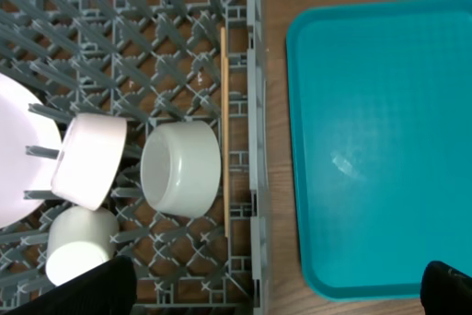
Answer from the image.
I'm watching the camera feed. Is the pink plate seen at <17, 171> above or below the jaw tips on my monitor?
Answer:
Above
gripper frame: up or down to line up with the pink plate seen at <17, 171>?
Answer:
down
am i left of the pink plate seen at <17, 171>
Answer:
No
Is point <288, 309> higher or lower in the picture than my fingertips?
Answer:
Lower
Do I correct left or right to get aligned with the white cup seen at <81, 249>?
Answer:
left
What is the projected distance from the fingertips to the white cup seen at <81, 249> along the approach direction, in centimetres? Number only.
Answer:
16.8
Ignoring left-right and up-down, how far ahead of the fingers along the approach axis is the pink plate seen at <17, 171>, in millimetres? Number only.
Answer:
242
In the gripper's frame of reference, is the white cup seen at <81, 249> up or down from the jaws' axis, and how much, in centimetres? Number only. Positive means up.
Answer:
-14.0
